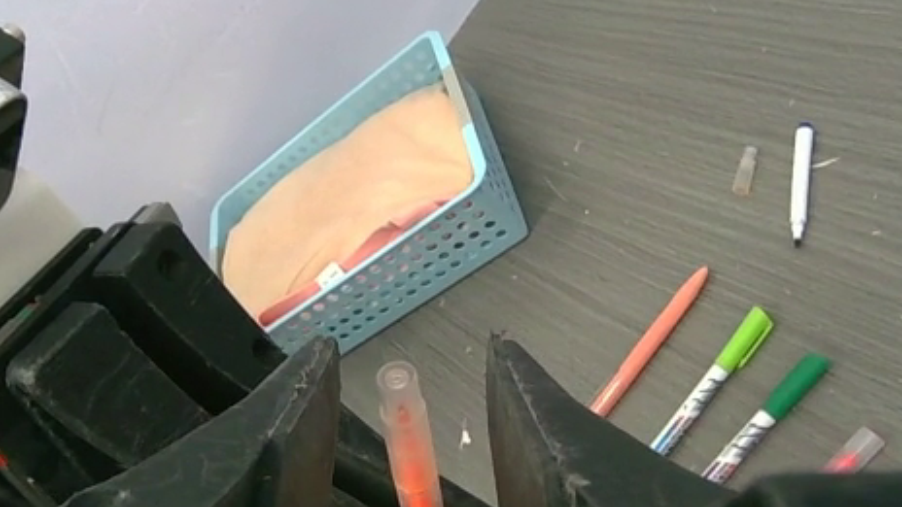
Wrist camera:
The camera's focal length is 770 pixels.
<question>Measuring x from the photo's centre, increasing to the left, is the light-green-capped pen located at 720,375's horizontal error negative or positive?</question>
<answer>negative</answer>
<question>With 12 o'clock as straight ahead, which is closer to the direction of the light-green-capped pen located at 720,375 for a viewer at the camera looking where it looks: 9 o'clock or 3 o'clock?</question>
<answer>3 o'clock</answer>
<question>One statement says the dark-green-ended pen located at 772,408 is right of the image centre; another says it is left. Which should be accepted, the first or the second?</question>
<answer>the first</answer>
